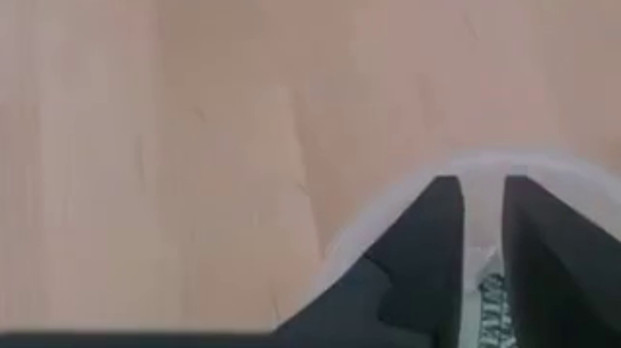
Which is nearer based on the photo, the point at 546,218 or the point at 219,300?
the point at 546,218

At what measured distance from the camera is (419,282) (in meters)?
0.07

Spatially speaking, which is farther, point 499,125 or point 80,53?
point 80,53

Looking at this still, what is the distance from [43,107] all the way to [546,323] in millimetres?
224

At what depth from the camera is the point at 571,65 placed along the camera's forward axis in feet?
0.71

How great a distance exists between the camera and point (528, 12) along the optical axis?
0.23 metres

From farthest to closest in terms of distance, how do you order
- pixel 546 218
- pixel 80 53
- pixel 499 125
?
pixel 80 53, pixel 499 125, pixel 546 218

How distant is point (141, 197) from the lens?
238mm

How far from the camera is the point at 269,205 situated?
228mm

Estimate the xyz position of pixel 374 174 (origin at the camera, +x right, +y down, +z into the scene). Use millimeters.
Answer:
(23, 0, 222)

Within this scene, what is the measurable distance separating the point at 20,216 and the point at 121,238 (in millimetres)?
39

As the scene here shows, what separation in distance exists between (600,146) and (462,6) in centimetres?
7.4

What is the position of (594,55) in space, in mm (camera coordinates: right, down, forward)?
(104, -43, 215)

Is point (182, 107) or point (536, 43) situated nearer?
point (536, 43)

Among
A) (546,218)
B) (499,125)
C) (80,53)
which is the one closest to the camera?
(546,218)

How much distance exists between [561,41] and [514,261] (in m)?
0.16

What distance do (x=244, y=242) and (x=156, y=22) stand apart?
9.5cm

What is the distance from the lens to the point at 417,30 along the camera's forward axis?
0.23 meters

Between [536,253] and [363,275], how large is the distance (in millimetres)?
26

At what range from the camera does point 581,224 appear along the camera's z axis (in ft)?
0.25

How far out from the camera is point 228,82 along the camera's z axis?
243 mm

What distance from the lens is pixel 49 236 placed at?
0.24m

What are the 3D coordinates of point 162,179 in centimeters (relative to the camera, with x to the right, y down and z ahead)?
(-5.1, 0.1, 23.8)
